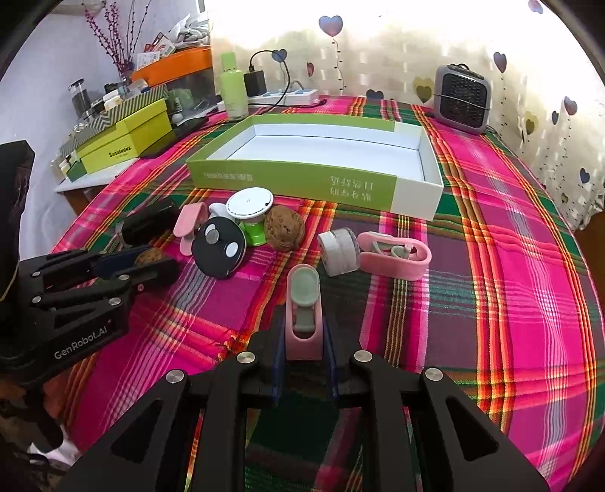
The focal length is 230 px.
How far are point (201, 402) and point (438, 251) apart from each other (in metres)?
0.170

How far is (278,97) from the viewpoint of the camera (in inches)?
17.28

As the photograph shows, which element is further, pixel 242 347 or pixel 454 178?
pixel 454 178

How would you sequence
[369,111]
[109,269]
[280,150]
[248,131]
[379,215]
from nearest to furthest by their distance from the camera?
[109,269], [379,215], [280,150], [248,131], [369,111]

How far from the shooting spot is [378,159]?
0.240 meters

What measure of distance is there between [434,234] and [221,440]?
0.184 m

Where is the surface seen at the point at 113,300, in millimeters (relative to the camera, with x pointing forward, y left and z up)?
(87, 93, -23)

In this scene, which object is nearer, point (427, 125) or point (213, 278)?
point (213, 278)

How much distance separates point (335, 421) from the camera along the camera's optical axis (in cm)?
9.0

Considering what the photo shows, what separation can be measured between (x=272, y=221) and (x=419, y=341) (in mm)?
116

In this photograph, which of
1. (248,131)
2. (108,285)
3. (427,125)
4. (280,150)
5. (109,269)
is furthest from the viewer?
(427,125)

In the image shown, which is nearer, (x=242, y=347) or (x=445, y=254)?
(x=242, y=347)

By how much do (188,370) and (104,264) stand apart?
99 millimetres

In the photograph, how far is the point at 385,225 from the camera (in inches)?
6.77

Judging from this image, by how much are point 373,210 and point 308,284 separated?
0.099m

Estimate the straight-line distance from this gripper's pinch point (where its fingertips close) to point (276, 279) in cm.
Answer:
3.3

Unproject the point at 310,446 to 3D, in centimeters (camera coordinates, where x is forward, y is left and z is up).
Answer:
(8.3, -0.5, -9.1)

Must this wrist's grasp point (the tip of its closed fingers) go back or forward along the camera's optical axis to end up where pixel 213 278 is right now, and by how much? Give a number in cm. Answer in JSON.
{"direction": "forward", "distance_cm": 2.5}

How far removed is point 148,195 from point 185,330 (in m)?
0.215

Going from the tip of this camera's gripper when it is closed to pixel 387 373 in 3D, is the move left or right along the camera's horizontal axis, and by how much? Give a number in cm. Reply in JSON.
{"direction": "right", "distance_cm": 2.8}

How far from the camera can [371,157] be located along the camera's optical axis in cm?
24.4

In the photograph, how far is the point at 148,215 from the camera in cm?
17.6

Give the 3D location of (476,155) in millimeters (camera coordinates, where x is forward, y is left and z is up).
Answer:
(257, -270, 151)

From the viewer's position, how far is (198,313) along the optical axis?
0.449 feet

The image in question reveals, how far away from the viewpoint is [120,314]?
0.280ft

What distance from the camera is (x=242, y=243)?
0.147 metres

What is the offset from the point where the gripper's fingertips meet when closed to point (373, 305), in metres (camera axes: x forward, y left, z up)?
(0.001, -0.041, 0.006)
